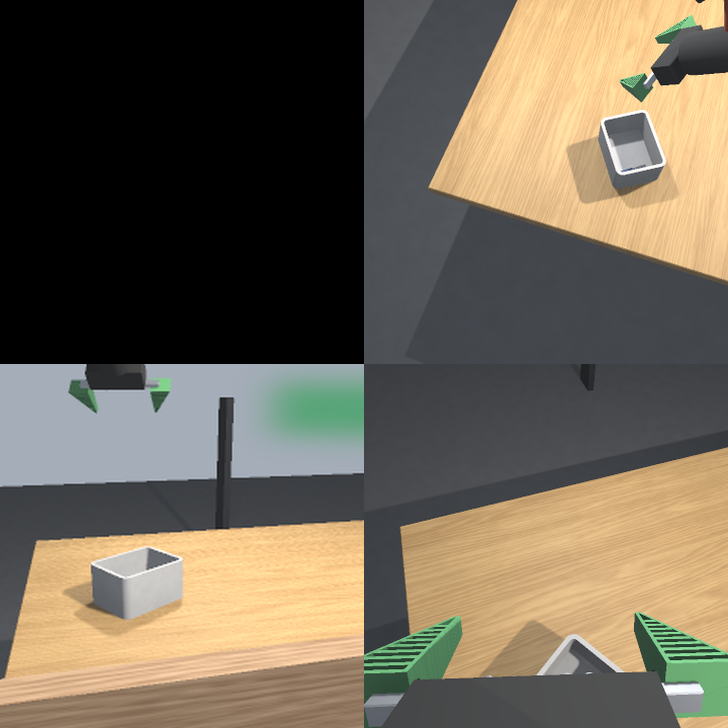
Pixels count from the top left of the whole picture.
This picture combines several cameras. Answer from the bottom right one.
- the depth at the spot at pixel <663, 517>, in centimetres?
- Its depth is about 57.5 centimetres.
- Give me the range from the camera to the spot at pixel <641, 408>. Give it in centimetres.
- About 172.0 centimetres from the camera.
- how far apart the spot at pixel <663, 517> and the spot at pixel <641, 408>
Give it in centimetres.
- About 141.7 centimetres apart.
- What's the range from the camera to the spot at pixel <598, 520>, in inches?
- I'd estimate 22.8 inches.
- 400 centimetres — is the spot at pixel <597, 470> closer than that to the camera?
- yes
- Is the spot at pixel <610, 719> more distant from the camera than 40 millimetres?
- yes
